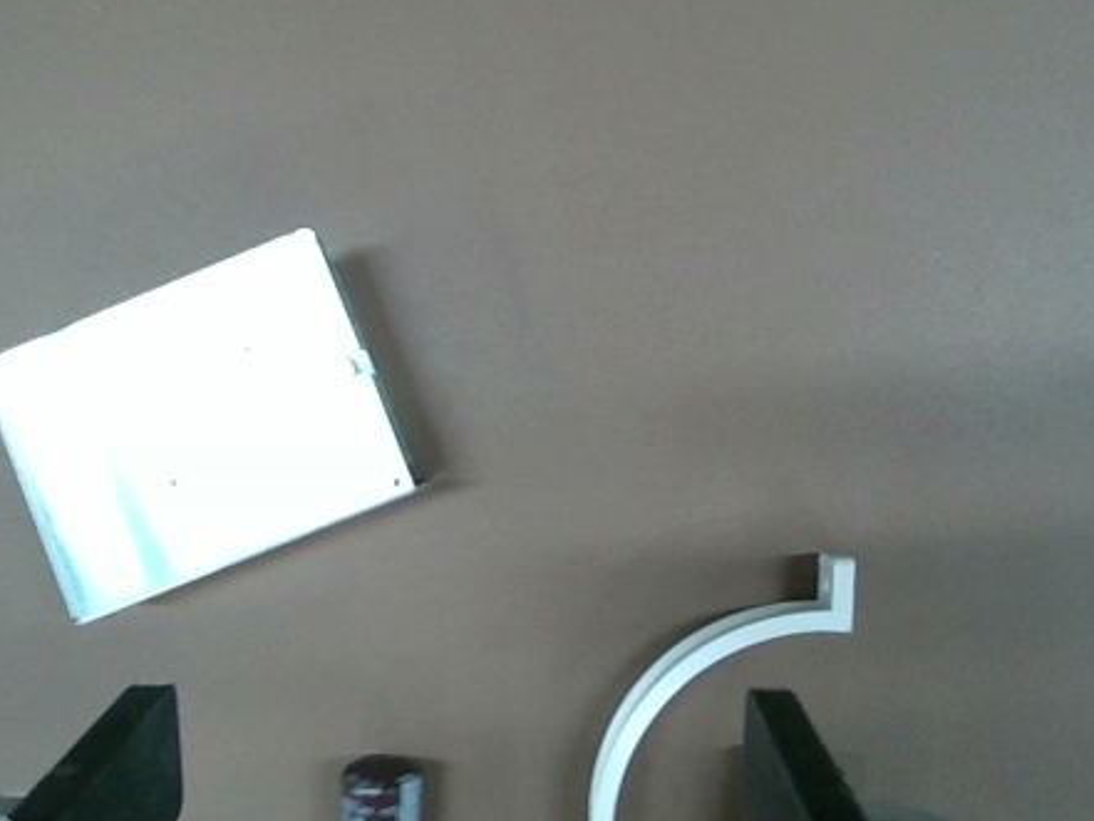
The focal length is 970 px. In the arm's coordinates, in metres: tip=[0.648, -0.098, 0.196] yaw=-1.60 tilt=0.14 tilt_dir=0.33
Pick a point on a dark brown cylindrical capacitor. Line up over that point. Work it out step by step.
Dark brown cylindrical capacitor: at (383, 787)
Going straight down, the gripper lands at: (523, 563)
Error right in the picture ≈ -0.050 m
Error up in the picture ≈ -0.074 m
Picture right, in the arm's axes = (cos(yaw), sin(yaw)) = (cos(-1.60), sin(-1.60)) = (-0.029, -1.000)
Picture up, in the arm's axes = (-sin(yaw), cos(yaw)) = (1.000, -0.029)
Move = error right × picture right + error up × picture up = -0.050 × (-0.029, -1.000) + (-0.074) × (1.000, -0.029) = (-0.073, 0.052) m
Goal = tip + move = (0.648, -0.098) + (-0.073, 0.052) = (0.575, -0.046) m
Distance to move = √((-0.073)² + 0.052²) = 0.090 m
Lined up already (within 0.02 m)? 0.090 ≥ 0.02, so no
